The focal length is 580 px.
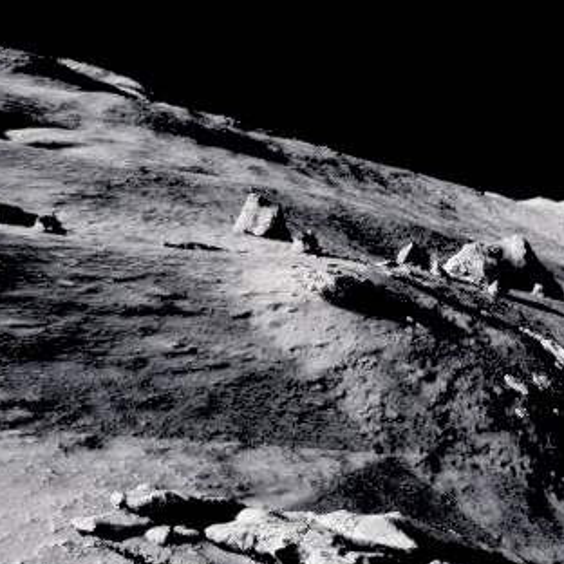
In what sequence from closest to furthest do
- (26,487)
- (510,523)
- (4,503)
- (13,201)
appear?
1. (4,503)
2. (26,487)
3. (510,523)
4. (13,201)

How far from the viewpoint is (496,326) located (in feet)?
101

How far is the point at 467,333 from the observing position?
85.2 ft

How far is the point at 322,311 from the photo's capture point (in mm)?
23274

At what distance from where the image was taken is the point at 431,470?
14063mm

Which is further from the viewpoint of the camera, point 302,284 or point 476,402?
point 302,284

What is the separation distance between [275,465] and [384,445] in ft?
15.9

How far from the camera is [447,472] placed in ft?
46.7

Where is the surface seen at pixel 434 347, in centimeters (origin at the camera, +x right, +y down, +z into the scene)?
(618, 264, 2275)

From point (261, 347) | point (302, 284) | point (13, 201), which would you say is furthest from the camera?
point (13, 201)

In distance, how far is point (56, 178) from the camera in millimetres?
73611

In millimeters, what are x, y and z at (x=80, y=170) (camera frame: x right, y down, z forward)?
(-26409, -15013, 80744)

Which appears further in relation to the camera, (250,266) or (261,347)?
(250,266)

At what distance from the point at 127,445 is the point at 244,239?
4993 centimetres

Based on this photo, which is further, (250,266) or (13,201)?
(13,201)

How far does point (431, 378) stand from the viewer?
20024 millimetres

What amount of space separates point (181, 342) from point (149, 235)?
33.7m

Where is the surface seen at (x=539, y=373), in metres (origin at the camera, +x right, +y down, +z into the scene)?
(11.12, 3.95, 23.93)

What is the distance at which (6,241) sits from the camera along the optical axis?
22687mm

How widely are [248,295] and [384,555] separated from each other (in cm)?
1916

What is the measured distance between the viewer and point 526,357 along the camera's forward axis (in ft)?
82.8

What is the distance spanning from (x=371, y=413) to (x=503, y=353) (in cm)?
1117

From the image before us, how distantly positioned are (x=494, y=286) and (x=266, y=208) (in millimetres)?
28528
